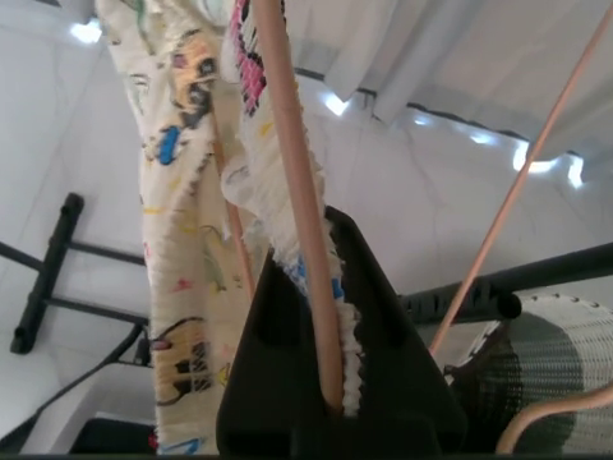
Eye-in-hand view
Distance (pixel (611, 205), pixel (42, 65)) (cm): 175.0
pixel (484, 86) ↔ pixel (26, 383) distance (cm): 137.7
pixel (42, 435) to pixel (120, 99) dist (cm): 85.6
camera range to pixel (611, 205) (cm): 133.7
